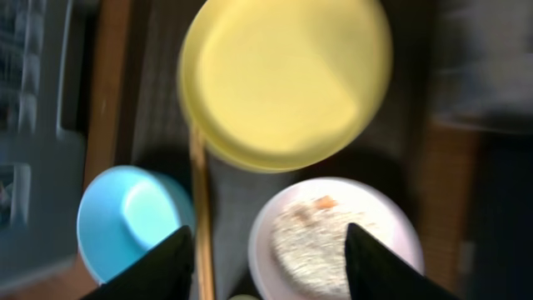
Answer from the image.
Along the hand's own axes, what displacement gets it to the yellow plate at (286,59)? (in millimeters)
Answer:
19 mm right, 42 mm up and 192 mm forward
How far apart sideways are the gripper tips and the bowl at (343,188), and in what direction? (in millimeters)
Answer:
66 mm right
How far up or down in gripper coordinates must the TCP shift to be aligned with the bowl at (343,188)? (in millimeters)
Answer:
54 mm down
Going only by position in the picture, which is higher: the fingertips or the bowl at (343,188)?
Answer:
the bowl at (343,188)
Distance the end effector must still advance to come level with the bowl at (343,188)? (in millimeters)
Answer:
122 mm
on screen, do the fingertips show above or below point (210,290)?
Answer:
above
